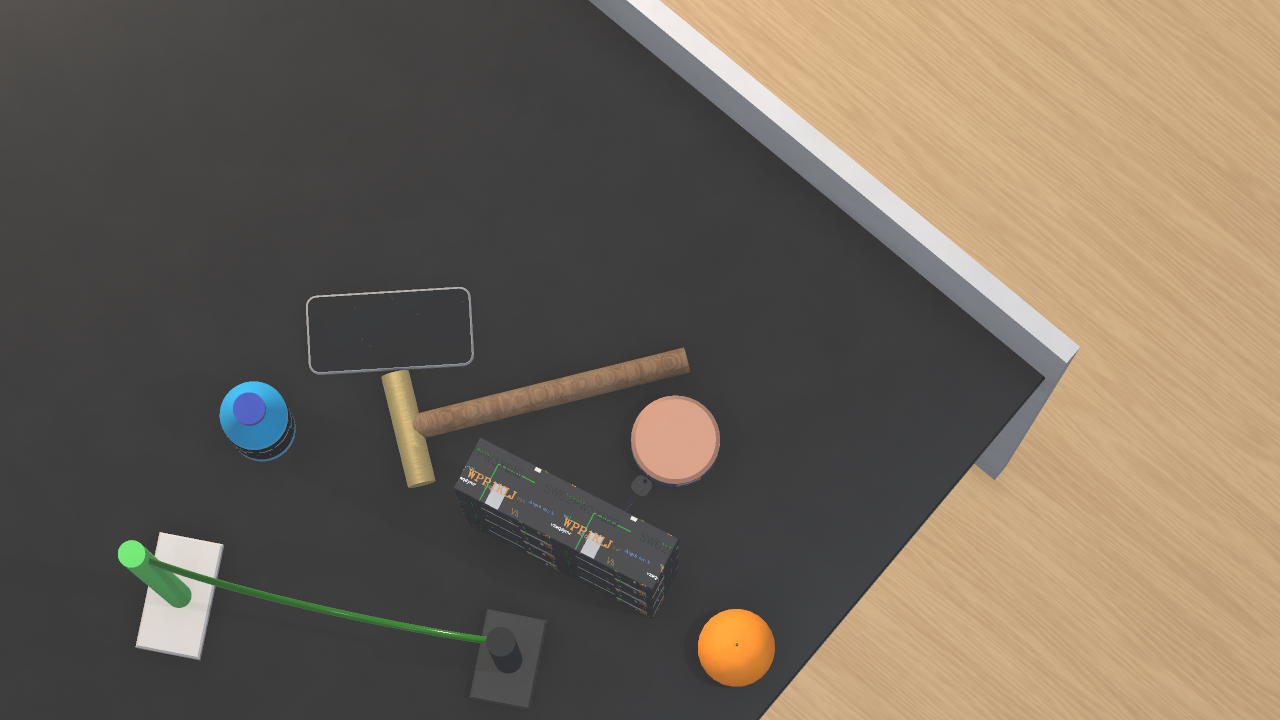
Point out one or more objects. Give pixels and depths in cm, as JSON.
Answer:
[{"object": "box", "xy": [567, 528], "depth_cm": 413.4}, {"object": "key", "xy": [638, 490], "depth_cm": 444.1}]

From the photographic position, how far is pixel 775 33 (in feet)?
17.47

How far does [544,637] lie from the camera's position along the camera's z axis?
4420 millimetres

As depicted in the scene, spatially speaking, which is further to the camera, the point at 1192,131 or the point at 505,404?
the point at 1192,131

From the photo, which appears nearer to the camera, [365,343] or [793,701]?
[365,343]

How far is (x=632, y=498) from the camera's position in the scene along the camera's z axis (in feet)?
14.57

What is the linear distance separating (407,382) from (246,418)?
199 millimetres

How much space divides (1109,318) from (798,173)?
88.8 centimetres

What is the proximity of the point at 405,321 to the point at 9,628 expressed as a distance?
1.571 ft

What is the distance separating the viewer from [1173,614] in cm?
522.9

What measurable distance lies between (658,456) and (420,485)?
231mm

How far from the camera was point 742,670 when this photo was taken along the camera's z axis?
435.9cm

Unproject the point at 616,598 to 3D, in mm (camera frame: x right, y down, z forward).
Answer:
(-22, 227, 4408)

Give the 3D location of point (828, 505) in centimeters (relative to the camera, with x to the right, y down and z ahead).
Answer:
(18.1, 13.9, 444.1)

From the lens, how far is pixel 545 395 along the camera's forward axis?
443.2cm

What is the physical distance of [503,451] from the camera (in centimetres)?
414.4

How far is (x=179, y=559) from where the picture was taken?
442.2cm
